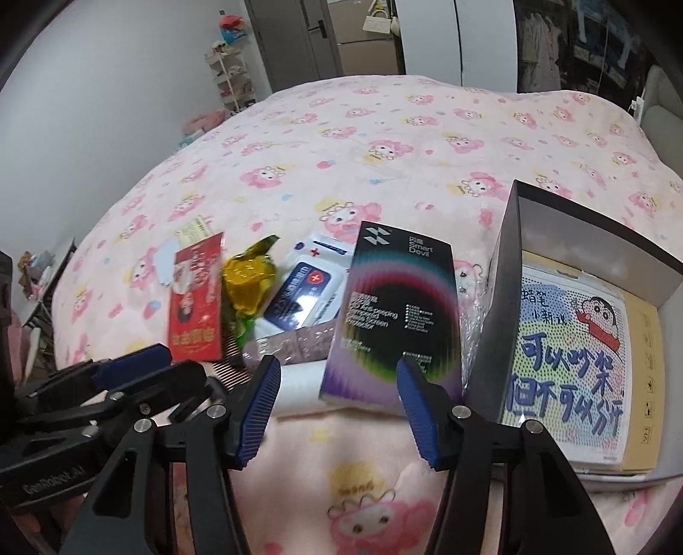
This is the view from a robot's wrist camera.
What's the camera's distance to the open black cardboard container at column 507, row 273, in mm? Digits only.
164
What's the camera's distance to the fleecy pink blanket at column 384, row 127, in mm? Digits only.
509
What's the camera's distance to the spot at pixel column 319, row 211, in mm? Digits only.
355
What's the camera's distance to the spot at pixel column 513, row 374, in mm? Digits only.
160
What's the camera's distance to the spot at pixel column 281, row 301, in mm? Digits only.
269
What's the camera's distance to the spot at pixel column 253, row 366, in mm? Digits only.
218
